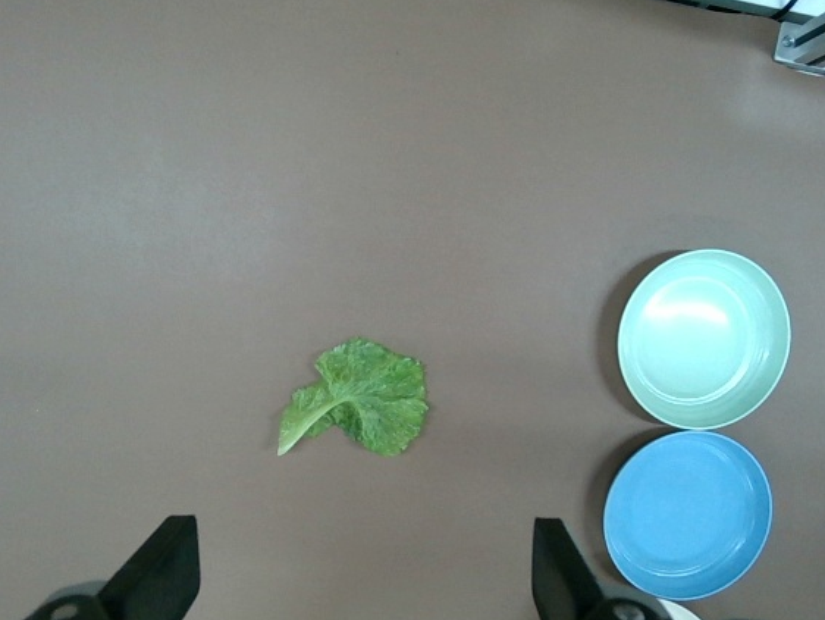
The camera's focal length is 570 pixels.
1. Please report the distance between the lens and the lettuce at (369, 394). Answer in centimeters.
about 61.1 cm
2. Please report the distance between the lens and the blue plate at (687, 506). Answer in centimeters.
about 65.5 cm
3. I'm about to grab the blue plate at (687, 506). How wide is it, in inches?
about 7.8 in
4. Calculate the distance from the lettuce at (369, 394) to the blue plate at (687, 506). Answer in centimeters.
about 39.3 cm
